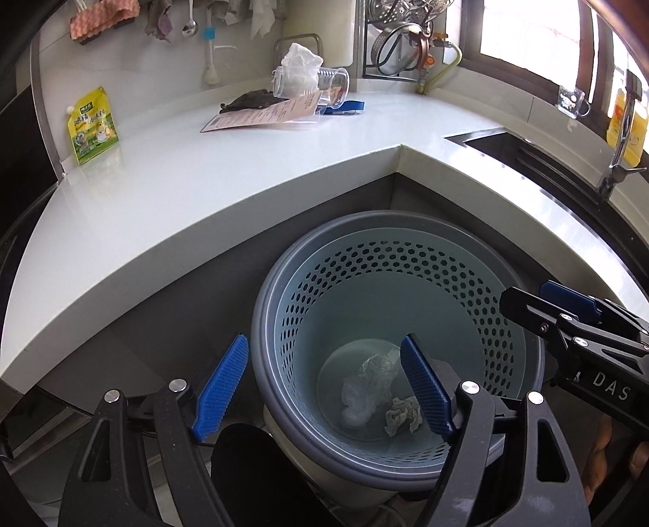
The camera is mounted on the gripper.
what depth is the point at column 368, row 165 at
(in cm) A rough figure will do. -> 23 centimeters
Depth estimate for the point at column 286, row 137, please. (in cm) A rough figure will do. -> 25 centimeters
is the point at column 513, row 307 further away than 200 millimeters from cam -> Nope
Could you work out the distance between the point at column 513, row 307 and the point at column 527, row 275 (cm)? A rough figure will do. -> 14 centimeters
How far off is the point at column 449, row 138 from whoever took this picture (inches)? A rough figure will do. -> 11 inches
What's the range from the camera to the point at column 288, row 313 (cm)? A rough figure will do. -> 24 centimeters
